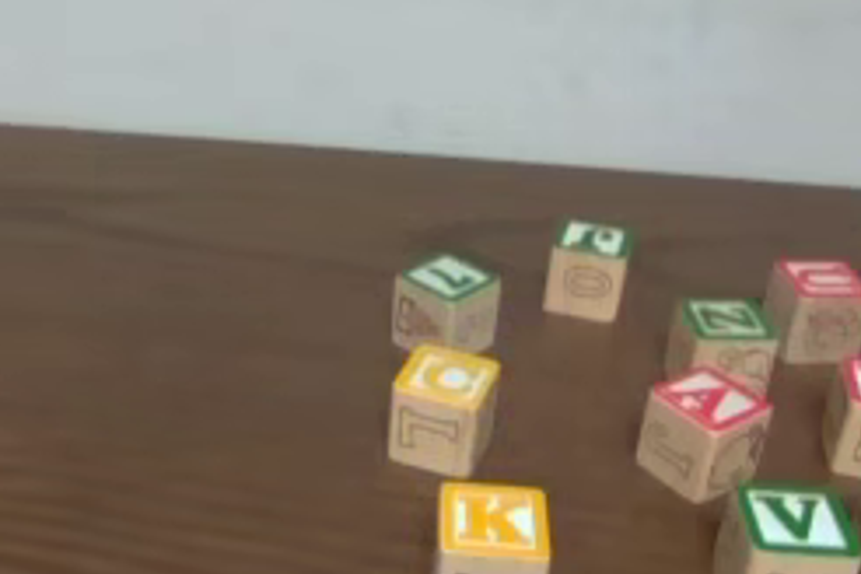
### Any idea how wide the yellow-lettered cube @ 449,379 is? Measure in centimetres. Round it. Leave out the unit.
3

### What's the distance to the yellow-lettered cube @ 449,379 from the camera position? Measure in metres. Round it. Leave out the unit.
0.38

